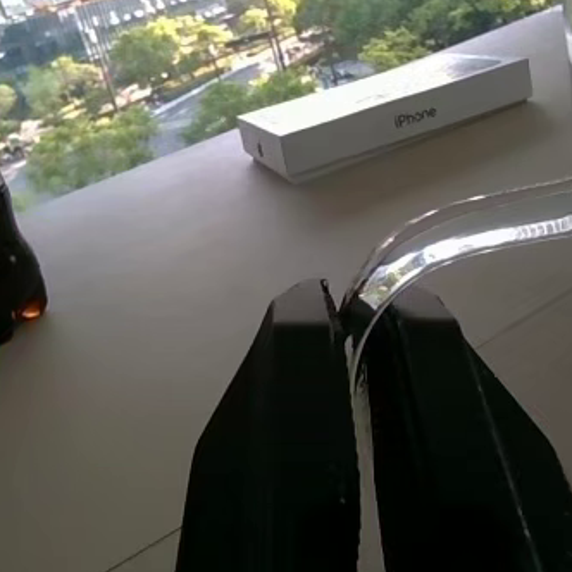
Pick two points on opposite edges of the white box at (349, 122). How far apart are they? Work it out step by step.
Physical size: about 19.6 cm
Opposite edges: (251, 154), (527, 67)
Size in pixels = sqrt((527 - 251)^2 + (154 - 67)^2) = 289 px
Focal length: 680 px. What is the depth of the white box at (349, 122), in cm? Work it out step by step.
Depth = focal length * physical size / size in pixels = 680 * 19.6 / 289 = 46.1 cm
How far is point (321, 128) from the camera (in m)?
0.420
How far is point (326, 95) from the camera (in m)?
0.490
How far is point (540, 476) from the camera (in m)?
0.063
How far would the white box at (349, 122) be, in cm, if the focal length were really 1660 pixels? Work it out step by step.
Depth = focal length * physical size / size in pixels = 1660 * 19.6 / 289 = 112.6 cm
